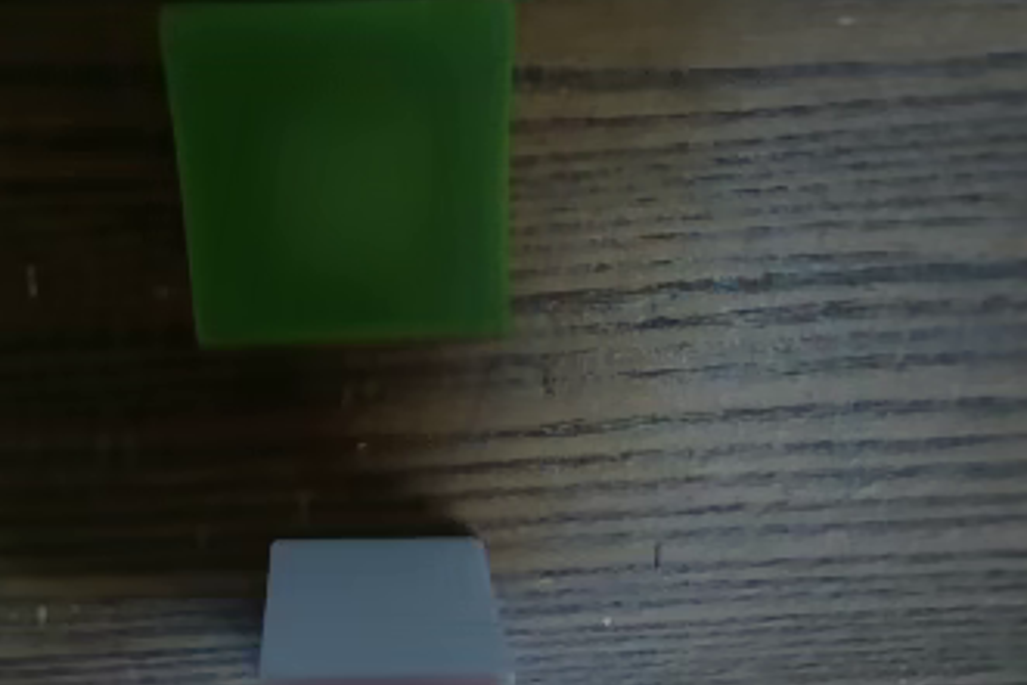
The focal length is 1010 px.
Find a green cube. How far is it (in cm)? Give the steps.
Pixel: (339, 91)
Endpoints: (180, 176), (506, 162)
Span in the image = sqrt((506 - 180)^2 + (176 - 162)^2) = 326 px
Physical span ≈ 2.5 cm
Depth = focal length * physical span / span in the image = 1010 * 2.5 / 326 = 7.7 cm
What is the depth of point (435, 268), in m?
0.080
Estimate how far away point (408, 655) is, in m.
0.100
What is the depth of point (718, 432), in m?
0.119
